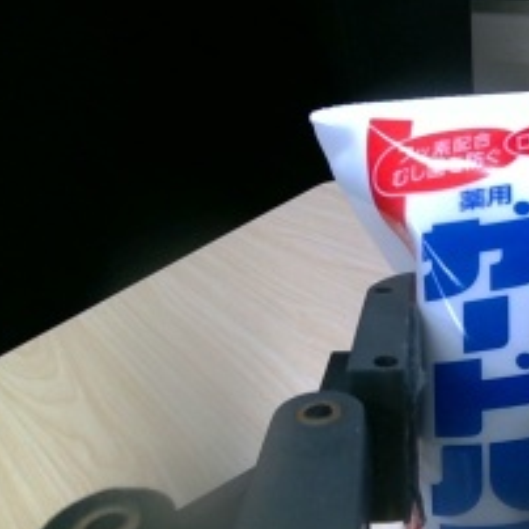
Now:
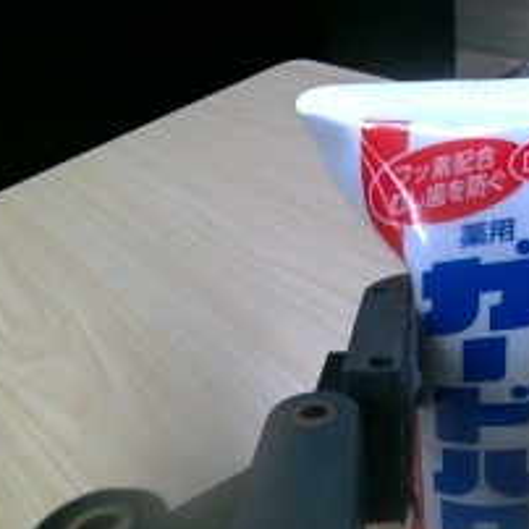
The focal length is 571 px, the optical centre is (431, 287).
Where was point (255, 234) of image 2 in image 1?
[303, 374]
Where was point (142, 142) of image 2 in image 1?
[198, 268]
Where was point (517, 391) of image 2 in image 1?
moved
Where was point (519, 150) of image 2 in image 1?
moved
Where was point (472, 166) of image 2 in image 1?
moved
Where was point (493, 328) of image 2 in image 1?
moved
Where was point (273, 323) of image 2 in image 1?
hidden
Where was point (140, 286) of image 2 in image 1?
[204, 426]
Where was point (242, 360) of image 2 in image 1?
hidden
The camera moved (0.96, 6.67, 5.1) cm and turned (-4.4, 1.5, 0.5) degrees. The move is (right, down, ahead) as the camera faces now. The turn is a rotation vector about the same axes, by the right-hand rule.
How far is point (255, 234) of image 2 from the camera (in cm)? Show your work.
Match in image 1: (303, 374)
Lens distortion: small
With the camera's turn undone = (303, 374) rotated by (4.4, -1.5, -0.5) degrees = (289, 331)
Shift in y = 331 - 234 = 97 px
Pixels from centre = 331 - 287 = 44 px
Depth = (focal length * move down - pixels from centre * move ahead) / shift = (571 * 6.67 - 44 * 5.1) / 97 = (3808.57 - 224.4) / 97 = 3584.17 / 97 = 37.0 cm
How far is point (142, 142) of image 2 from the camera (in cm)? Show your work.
Match in image 1: (198, 268)
Lens distortion: small
With the camera's turn undone = (198, 268) rotated by (4.4, -1.5, -0.5) degrees = (179, 226)
Shift in y = 226 - 142 = 84 px
Pixels from centre = 226 - 287 = -61 px
Depth = (focal length * move down - pixels from centre * move ahead) / shift = (571 * 6.67 - (-61) * 5.1) / 84 = (3808.57 - (-311.1)) / 84 = 4119.67 / 84 = 49.0 cm
